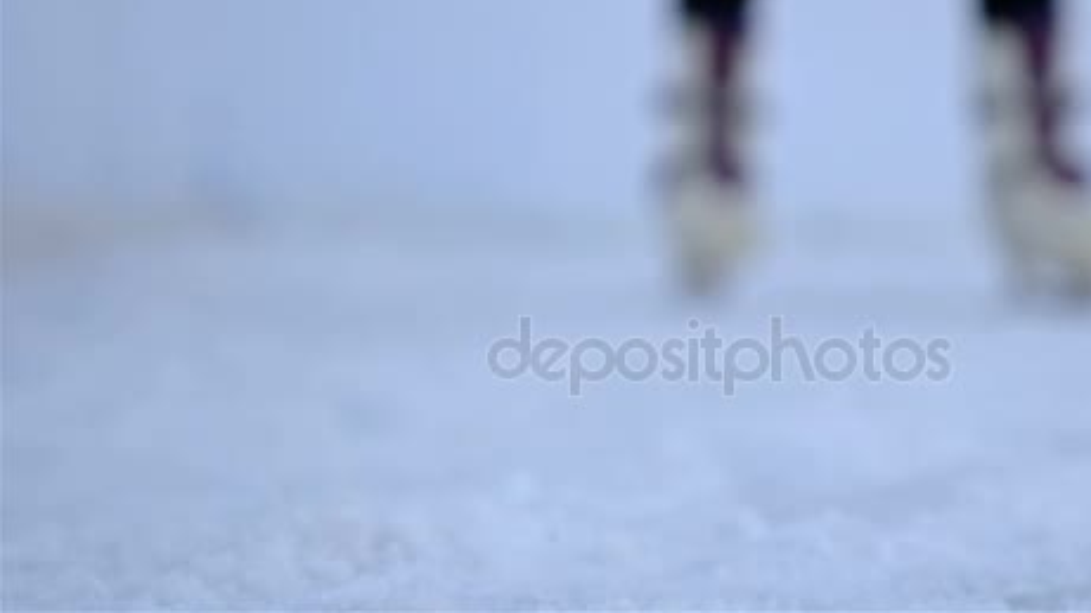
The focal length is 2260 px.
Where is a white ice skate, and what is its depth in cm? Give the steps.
Pixel: (1040, 176)
Endpoints: (999, 27), (1073, 294)
Size in pixels = √((1073 − 999)² + (294 − 27)²) = 277 px
Physical size ≈ 29.0 cm
Distance = focal length × physical size / size in pixels = 2260 × 29.0 / 277 = 236.6 cm
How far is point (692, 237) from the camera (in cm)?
242.7
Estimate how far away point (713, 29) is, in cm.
245.5
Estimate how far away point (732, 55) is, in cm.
246.2
